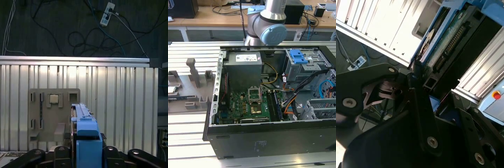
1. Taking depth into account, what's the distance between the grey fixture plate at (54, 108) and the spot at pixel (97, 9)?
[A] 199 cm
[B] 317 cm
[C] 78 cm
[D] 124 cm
D
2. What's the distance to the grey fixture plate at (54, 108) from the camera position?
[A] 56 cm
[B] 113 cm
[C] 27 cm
A
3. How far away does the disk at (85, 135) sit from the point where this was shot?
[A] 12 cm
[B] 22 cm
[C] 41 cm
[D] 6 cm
A
